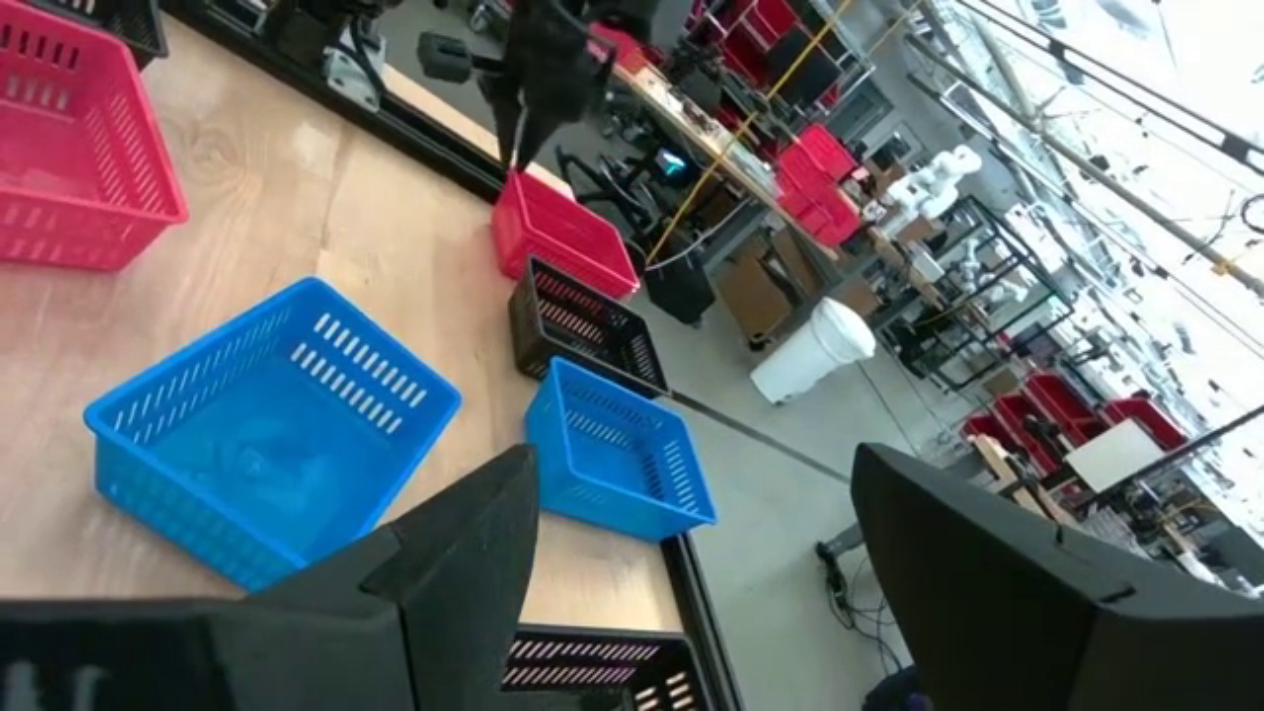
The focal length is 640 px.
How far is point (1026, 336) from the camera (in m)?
4.470
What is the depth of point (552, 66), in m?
0.467
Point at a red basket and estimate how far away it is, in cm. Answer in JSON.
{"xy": [72, 139], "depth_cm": 37.2}
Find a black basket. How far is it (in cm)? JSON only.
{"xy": [573, 324], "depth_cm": 63.7}
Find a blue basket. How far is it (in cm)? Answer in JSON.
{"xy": [265, 437], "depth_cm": 34.1}
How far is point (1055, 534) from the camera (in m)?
0.071
